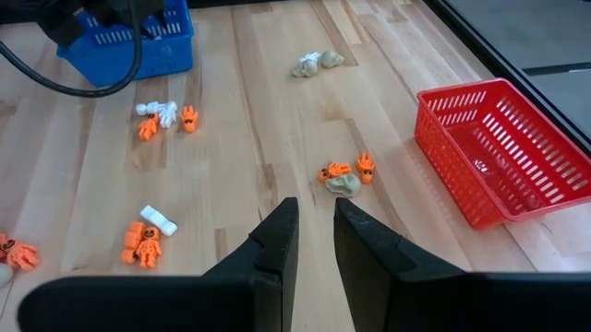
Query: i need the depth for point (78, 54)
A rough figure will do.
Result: Roughly 34 cm.
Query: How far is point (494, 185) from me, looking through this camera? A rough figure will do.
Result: Roughly 31 cm.
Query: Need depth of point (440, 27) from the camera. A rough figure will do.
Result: Roughly 50 cm.
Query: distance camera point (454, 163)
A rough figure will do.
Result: Roughly 28 cm.
